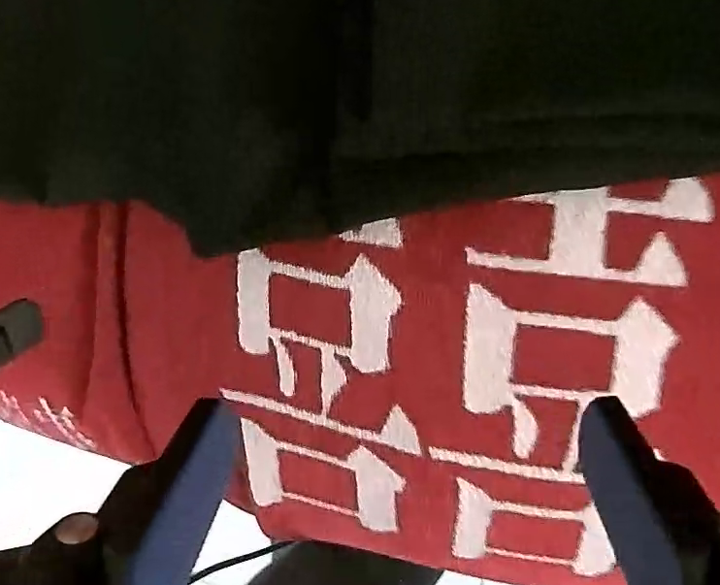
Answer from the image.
What's the 3D distance pixel column 540, row 77 to pixel column 534, row 114? -> 0.5in
distance from camera to pixel column 534, row 114? -> 6.9in
What's the as-the-crow-flies distance from pixel column 287, row 177 to pixel column 326, row 147? -> 0.8in
I want to know how far pixel column 533, row 70 is from pixel column 528, row 167. -> 1.4in
What distance separates pixel column 295, row 139 from the camera? -> 8.7in
Find the depth of pixel column 326, row 147. -> 8.6in
Is pixel column 287, row 177 farther from the camera than pixel column 533, row 70? (yes/no) -> Yes
